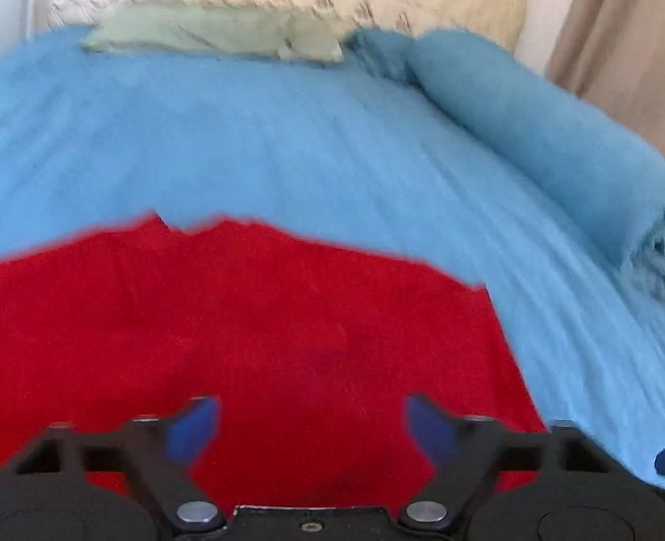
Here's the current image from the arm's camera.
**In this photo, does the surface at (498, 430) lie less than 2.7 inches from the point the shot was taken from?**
No.

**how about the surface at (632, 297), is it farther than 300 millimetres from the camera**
Yes.

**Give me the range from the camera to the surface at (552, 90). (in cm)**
About 54.3 centimetres from the camera.

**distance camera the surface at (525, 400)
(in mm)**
Depth: 222 millimetres.

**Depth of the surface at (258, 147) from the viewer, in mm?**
423 millimetres from the camera.

